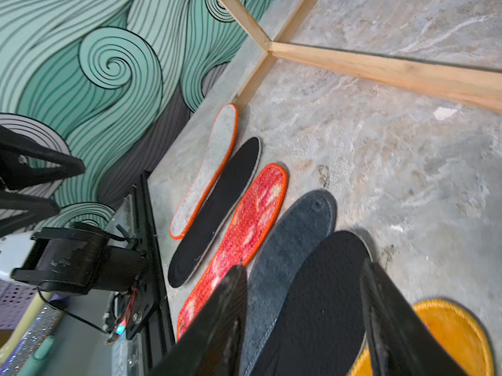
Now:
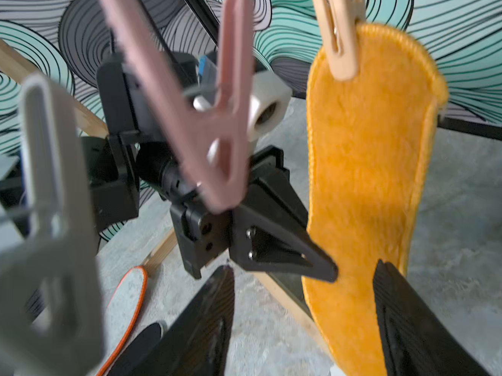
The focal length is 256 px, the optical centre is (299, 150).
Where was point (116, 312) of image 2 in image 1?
[217, 141]
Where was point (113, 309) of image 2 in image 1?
[214, 140]
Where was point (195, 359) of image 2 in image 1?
on the gripper
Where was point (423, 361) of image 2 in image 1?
on the gripper
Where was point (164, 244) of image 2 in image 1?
[247, 88]
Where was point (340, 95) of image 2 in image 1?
out of view
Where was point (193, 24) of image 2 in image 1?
out of view
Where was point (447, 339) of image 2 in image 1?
on the gripper
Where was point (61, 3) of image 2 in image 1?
out of view
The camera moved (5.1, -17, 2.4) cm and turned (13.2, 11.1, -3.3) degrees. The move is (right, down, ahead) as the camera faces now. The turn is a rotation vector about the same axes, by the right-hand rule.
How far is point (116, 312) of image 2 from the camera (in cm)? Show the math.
In image 1: (217, 141)
Lens distortion: small, but non-square pixels can throw off triangulation
Estimated depth ≈ 42.3 cm
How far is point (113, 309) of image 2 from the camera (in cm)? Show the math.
In image 1: (214, 140)
Lens distortion: small, but non-square pixels can throw off triangulation
Estimated depth ≈ 43.1 cm
